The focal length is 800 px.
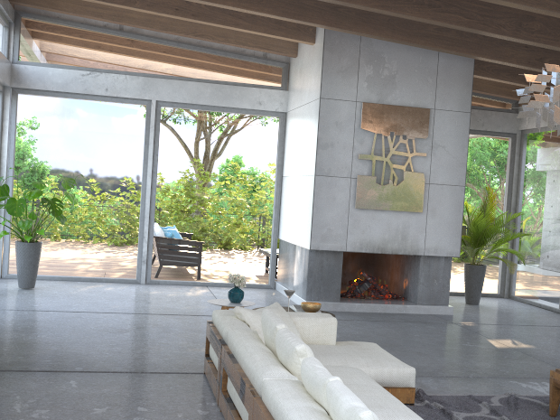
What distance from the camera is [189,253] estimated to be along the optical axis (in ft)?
39.3

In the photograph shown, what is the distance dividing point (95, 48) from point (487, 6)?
575 centimetres

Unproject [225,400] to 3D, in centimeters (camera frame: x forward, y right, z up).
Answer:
(504, -34, -120)

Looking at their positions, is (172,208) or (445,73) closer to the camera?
(445,73)

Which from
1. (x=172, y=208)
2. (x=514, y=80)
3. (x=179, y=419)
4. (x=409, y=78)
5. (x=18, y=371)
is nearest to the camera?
(x=179, y=419)

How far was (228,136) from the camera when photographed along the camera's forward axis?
12021 mm

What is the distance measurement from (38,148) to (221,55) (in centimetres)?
295

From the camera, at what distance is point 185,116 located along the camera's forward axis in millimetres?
11897

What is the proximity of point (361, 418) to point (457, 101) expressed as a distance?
26.3 feet

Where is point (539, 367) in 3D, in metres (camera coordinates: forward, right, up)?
(7.34, 2.42, -1.47)

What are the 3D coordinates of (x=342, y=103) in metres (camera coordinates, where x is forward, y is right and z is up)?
(10.12, 0.80, 1.35)

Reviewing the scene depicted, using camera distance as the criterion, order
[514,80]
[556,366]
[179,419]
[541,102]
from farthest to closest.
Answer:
[514,80], [556,366], [179,419], [541,102]

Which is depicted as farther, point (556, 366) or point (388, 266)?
point (388, 266)

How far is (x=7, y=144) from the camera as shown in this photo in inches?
449

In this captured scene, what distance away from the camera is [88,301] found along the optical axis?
9766 mm

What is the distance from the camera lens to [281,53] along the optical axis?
1157 cm

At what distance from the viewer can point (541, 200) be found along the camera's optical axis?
12.1 metres

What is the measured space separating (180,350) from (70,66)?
5.83 m

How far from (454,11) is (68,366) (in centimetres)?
530

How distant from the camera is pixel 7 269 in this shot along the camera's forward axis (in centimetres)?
1146

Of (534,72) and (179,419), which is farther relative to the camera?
(534,72)

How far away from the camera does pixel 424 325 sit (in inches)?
372

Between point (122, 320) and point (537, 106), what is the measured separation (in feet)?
17.5
